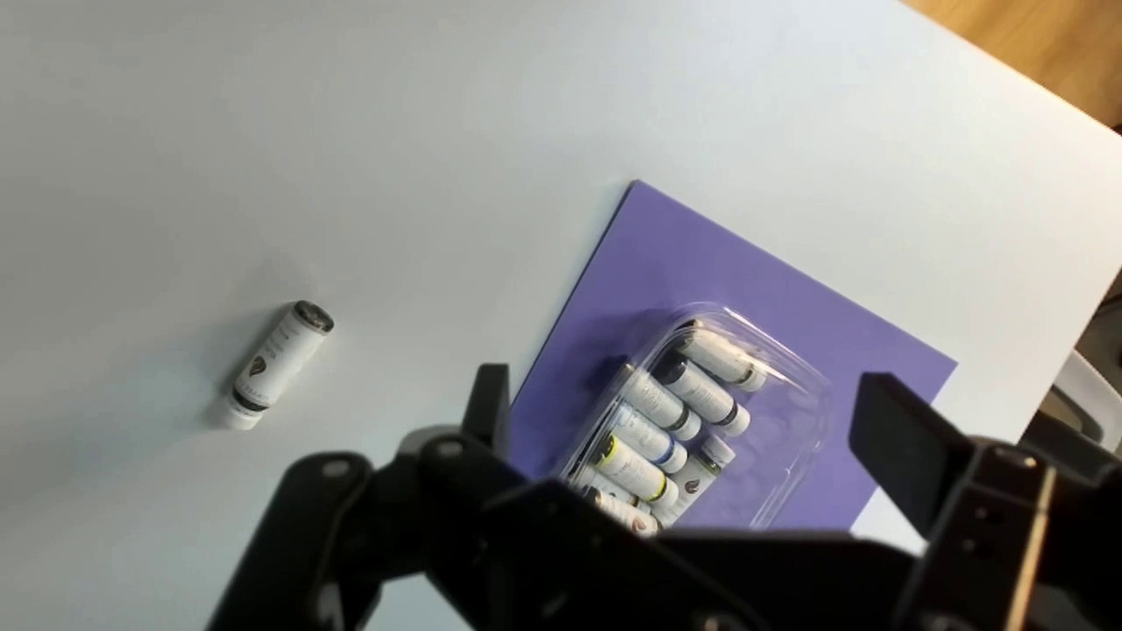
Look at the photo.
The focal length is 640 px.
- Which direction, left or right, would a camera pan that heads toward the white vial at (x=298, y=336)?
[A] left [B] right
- [A] left
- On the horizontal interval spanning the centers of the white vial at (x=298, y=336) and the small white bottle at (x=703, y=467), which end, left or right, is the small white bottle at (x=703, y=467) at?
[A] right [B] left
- [A] right
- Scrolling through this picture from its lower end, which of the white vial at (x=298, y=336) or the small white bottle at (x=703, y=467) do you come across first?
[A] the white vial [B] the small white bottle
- [B] the small white bottle
